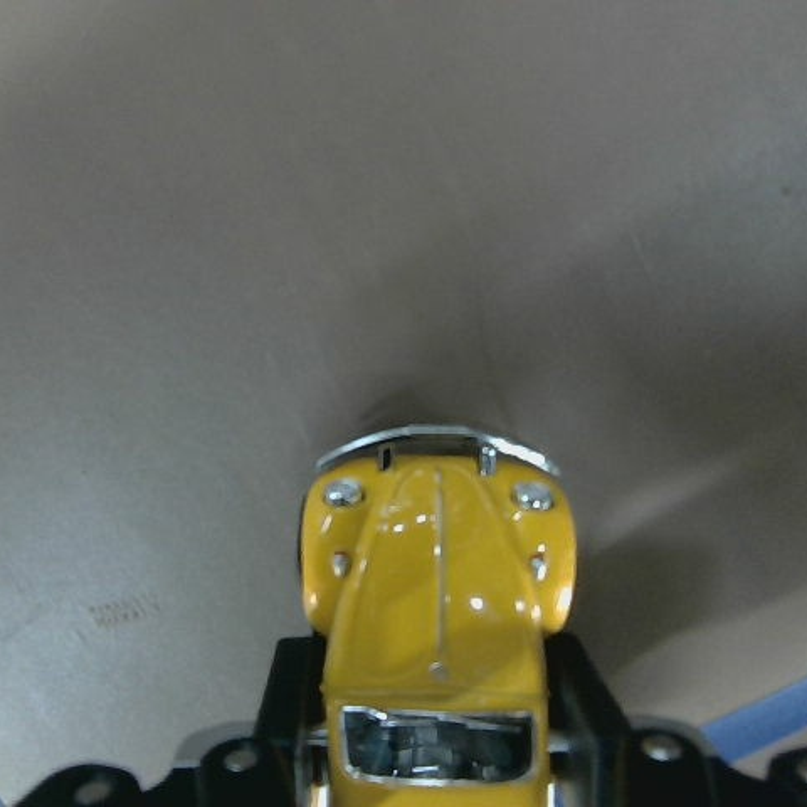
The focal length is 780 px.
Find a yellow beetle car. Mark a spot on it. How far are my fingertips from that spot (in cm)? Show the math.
Where the fingertips would meet: pixel (426, 685), depth ≈ 16.0 cm
Yellow beetle car: pixel (437, 528), depth ≈ 13.6 cm
Forward = object depth - fingertip depth = 13.6 - 16.0 = -2.4 cm
Right of the fingertips ≈ 0.0 cm
Down from the fingertips ≈ -3.6 cm
Distance = √(forward² + right² + down²) = √((-2.4)² + 0.0² + (-3.6)²) = 4.3 cm
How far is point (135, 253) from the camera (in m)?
0.148
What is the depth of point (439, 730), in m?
0.123
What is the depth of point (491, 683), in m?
0.125
